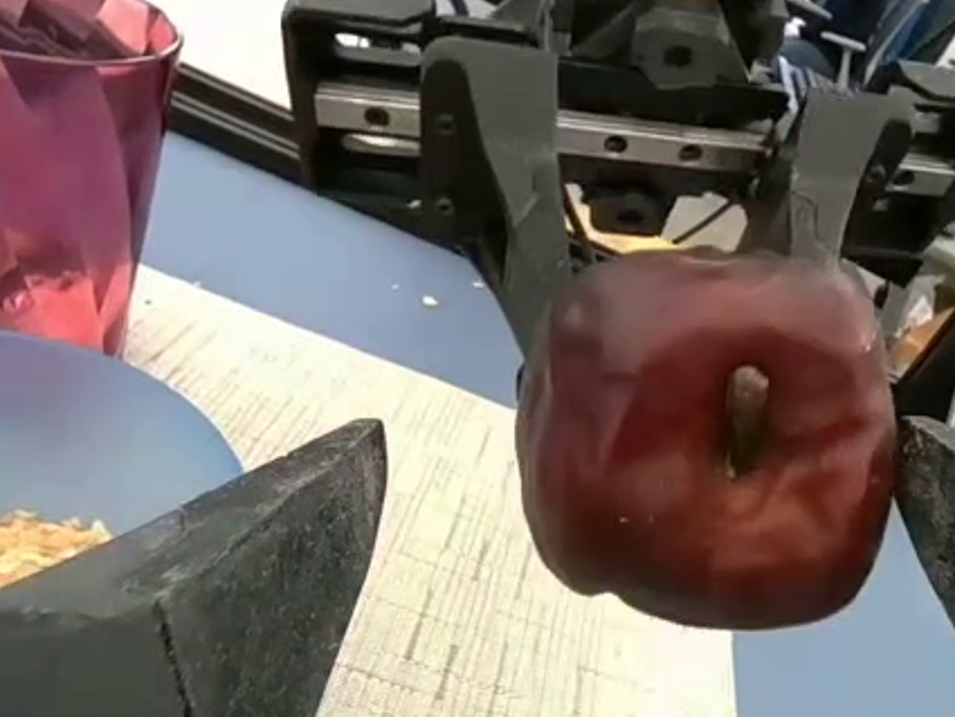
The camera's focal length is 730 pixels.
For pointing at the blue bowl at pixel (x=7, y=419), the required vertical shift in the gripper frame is down.
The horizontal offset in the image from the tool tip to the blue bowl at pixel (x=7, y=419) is 20.0 cm left.
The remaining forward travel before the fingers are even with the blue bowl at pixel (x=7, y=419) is 11.9 cm.
